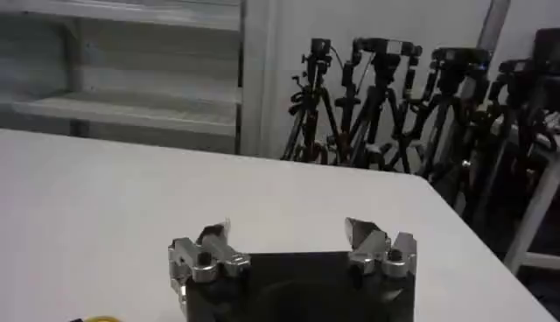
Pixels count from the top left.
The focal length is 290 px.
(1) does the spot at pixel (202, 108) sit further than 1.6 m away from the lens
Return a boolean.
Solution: False
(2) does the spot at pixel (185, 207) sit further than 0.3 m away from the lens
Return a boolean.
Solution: True
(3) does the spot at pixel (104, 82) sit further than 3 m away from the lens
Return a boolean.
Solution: False
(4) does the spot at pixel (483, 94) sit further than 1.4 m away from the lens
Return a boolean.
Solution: False
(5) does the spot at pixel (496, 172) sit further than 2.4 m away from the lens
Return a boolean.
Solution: False
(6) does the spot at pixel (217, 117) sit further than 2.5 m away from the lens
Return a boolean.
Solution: False
